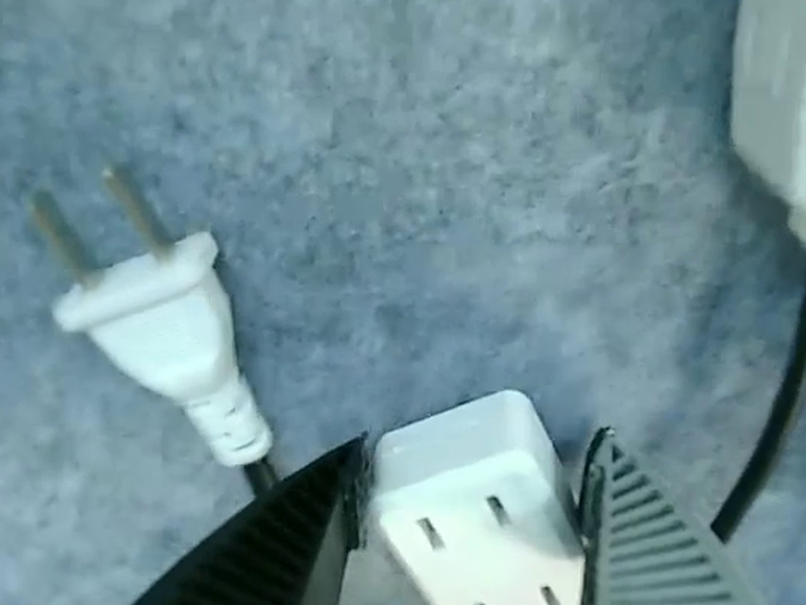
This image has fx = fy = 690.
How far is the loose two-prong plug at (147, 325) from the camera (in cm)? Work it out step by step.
Actual span ≈ 2.3 cm
Opposite edges: (93, 342), (230, 302)
Span in pixels = √((230 − 93)² + (342 − 302)²) = 143 px
Depth = focal length × actual span / span in pixels = 690 × 2.3 / 143 = 11.1 cm
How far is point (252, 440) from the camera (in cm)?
12.5
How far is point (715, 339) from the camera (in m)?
0.116
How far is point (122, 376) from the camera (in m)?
0.122
